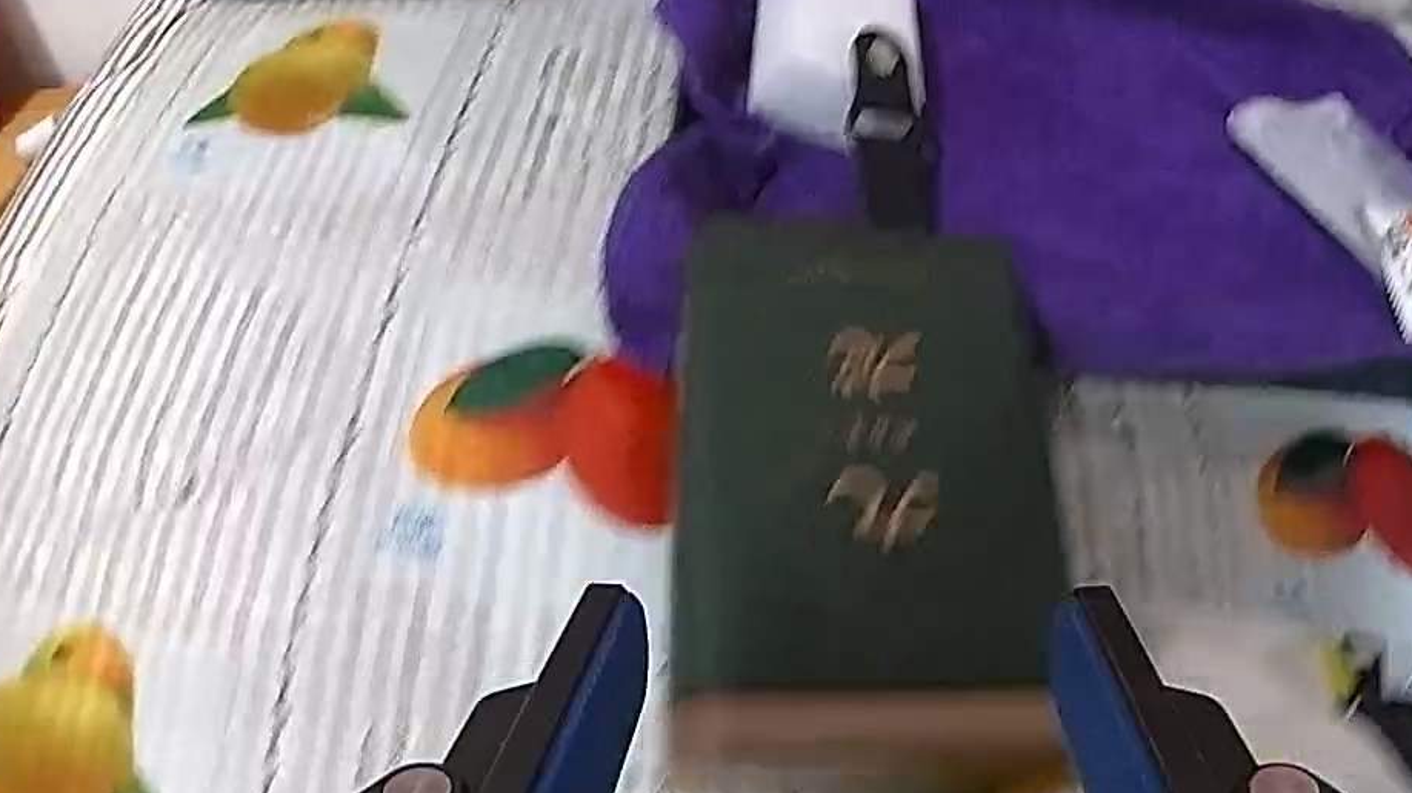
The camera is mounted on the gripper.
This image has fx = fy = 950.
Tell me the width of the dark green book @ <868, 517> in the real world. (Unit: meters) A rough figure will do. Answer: 0.07 m
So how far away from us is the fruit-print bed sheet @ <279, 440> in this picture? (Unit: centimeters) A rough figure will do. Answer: 23 cm
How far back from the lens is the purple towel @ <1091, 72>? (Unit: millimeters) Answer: 370 mm
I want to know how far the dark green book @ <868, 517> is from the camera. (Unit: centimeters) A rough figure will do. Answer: 18 cm
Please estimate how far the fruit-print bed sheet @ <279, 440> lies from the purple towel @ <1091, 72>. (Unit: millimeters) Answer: 327 mm
